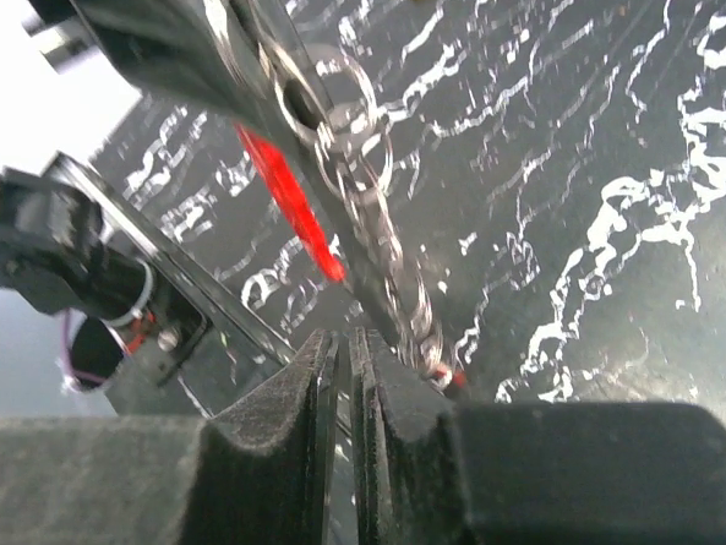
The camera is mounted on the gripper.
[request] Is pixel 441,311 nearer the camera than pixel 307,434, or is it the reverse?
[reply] Pixel 307,434
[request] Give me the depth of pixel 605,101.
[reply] 12.9 inches
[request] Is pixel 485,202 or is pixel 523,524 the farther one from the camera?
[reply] Pixel 485,202
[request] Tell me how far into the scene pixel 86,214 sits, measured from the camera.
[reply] 14.5 inches
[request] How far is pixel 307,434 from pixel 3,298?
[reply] 25.2 inches
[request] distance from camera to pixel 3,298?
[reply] 22.3 inches
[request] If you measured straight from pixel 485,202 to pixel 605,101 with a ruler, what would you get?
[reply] 4.1 inches
